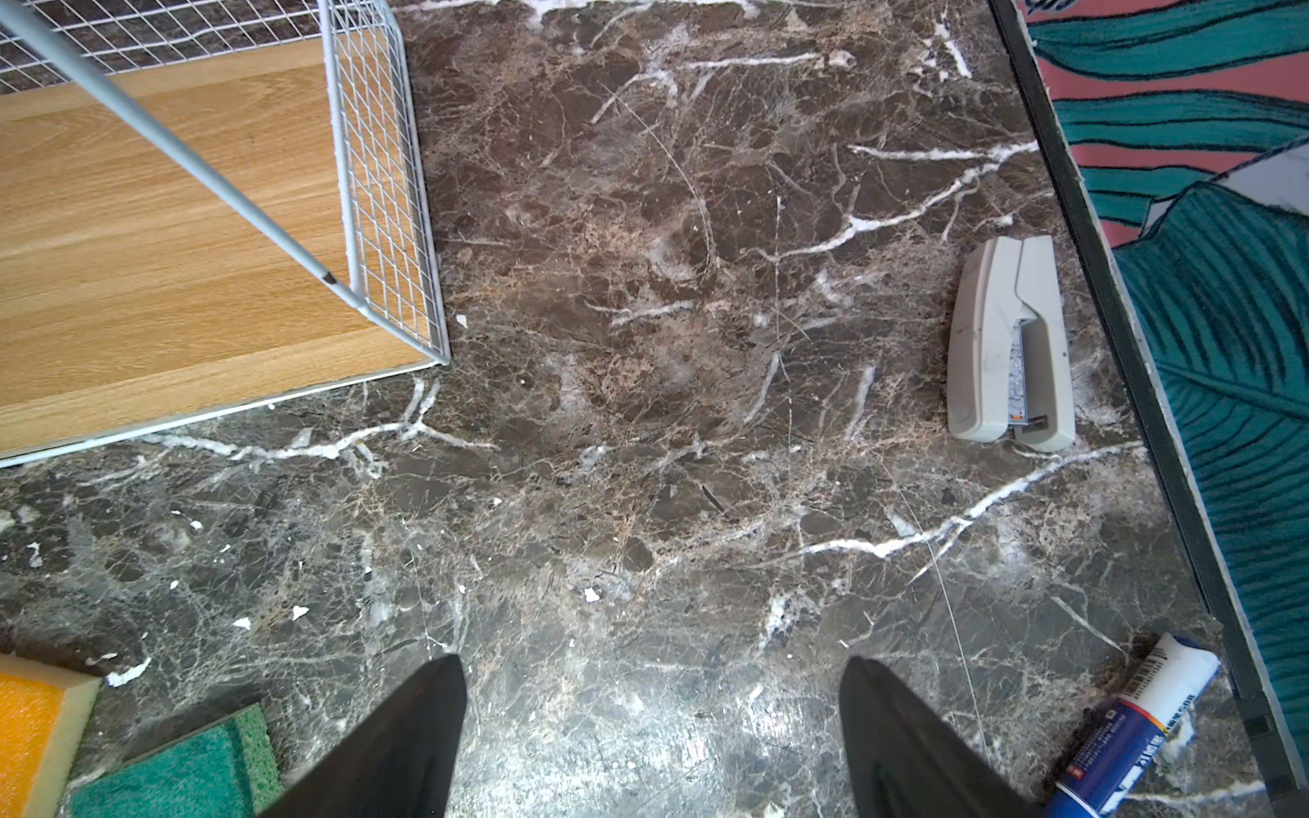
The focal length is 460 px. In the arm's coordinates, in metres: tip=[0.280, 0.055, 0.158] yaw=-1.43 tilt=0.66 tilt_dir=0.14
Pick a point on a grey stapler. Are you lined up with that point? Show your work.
Grey stapler: at (1006, 367)
Going straight down, the gripper lands at: (649, 581)
Error right in the image ~ 0.180 m
Error up in the image ~ 0.103 m
Image right, in the arm's axes = (cos(yaw), sin(yaw)) = (cos(-1.43), sin(-1.43)) = (0.140, -0.990)
Image up, in the arm's axes = (-sin(yaw), cos(yaw)) = (0.990, 0.140)
Move = error right * image right + error up * image up = 0.180 * (0.140, -0.990) + 0.103 * (0.990, 0.140) = (0.127, -0.164) m
New position = tip + move = (0.280, 0.055) + (0.127, -0.164) = (0.407, -0.109) m
Distance to move = sqrt(0.127**2 + (-0.164)**2) = 0.207 m
Lined up (within 0.02 m)? 0.207 >= 0.02, so no
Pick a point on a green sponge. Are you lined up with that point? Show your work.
Green sponge: at (211, 774)
Going straight down, the gripper lands at: (649, 581)
Error right in the image ~ -0.199 m
Error up in the image ~ -0.077 m
Image right, in the arm's axes = (cos(yaw), sin(yaw)) = (cos(-1.43), sin(-1.43)) = (0.140, -0.990)
Image up, in the arm's axes = (-sin(yaw), cos(yaw)) = (0.990, 0.140)
Move = error right * image right + error up * image up = -0.199 * (0.140, -0.990) + (-0.077) * (0.990, 0.140) = (-0.104, 0.186) m
New position = tip + move = (0.280, 0.055) + (-0.104, 0.186) = (0.176, 0.241) m
Distance to move = sqrt((-0.104)**2 + 0.186**2) = 0.213 m
Lined up (within 0.02 m)? 0.213 >= 0.02, so no
